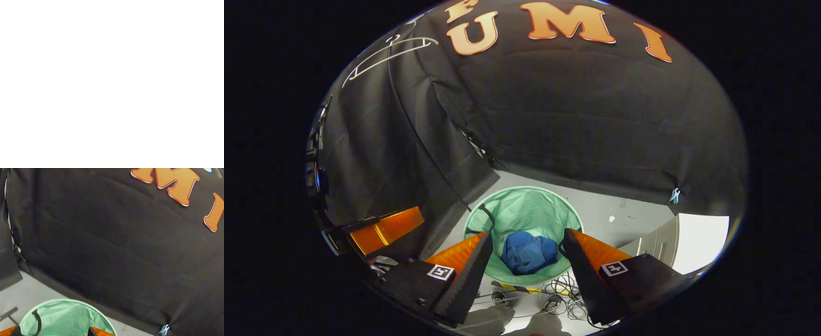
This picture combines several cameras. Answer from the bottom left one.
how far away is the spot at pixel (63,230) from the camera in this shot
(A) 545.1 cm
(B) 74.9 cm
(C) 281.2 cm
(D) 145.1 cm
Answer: B
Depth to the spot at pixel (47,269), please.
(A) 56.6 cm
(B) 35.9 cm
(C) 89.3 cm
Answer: C
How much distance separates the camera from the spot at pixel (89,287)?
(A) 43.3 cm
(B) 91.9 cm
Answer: B
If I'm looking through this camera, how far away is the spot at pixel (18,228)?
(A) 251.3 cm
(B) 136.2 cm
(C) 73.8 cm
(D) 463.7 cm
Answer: C
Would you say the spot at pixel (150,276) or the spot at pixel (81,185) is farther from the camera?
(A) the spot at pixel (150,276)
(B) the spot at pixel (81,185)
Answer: A
